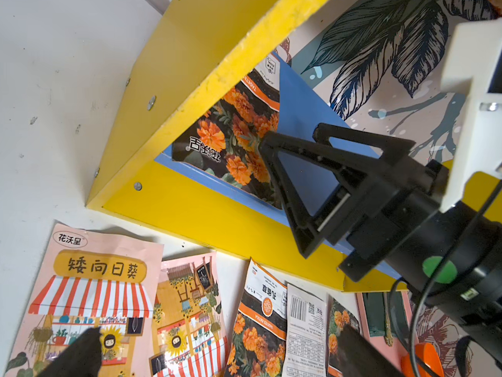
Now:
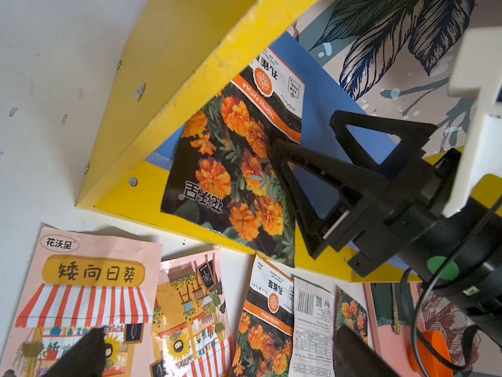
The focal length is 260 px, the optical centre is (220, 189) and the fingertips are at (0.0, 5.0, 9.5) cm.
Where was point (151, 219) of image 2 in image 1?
[154, 221]
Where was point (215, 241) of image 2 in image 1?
[211, 244]
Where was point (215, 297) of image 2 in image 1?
[212, 298]
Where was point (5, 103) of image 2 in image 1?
[24, 113]
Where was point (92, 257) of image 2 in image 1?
[99, 253]
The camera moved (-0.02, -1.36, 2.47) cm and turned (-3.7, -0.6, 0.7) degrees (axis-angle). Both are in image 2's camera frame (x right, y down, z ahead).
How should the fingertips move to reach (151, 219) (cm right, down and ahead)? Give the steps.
In image 1: (154, 221)
Lens distortion: small
Without the rotation = (154, 221) rotated by (3.7, 0.6, -0.7) degrees = (158, 205)
Disparity in y = 205 - 219 = -14 px
Pixels from centre = 205 - 189 = 16 px
Depth = (focal length * move down - pixels from centre * move ahead) / disparity = (260 * (-1.36) - 16 * 2.47) / (-14) = (-353.6 - 39.52) / (-14) = -393.12 / (-14) = 28.1 cm
Right of the camera ≈ -7.4 cm
Down from the camera ≈ 3.0 cm
Offset = (right, down, depth) - fingertips = (-7.4, 3.0, 28.1) - (0.0, 5.0, 9.5) = (-7.4, -2.0, 18.6) cm
Would closing now pinch that exact spot? no
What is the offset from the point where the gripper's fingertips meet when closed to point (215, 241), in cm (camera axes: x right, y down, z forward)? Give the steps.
In image 1: (211, 244)
Lens distortion: small
Without the rotation = (211, 244) rotated by (3.7, 0.6, -0.7) degrees = (214, 227)
Disparity in y = 227 - 241 = -14 px
Pixels from centre = 227 - 189 = 38 px
Depth = (focal length * move down - pixels from centre * move ahead) / disparity = (260 * (-1.36) - 38 * 2.47) / (-14) = (-353.6 - 93.86) / (-14) = -447.46 / (-14) = 32.0 cm
Right of the camera ≈ -0.6 cm
Down from the camera ≈ 5.9 cm
Offset = (right, down, depth) - fingertips = (-0.6, 5.9, 32.0) - (0.0, 5.0, 9.5) = (-0.6, 0.9, 22.5) cm
Would closing now pinch that exact spot? no
